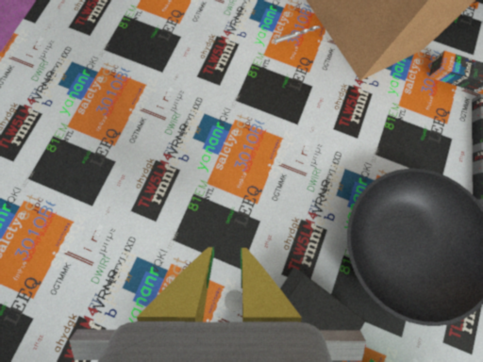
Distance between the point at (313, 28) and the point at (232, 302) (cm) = 30.0 cm
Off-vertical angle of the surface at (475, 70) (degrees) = 90 deg
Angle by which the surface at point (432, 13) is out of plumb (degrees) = 0 deg
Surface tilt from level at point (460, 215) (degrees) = 47 deg
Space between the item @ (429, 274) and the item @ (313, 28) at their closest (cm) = 17.8 cm
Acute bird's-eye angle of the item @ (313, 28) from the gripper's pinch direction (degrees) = 21 deg
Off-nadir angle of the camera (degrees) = 11 deg
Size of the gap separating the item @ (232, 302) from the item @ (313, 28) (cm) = 26.2 cm
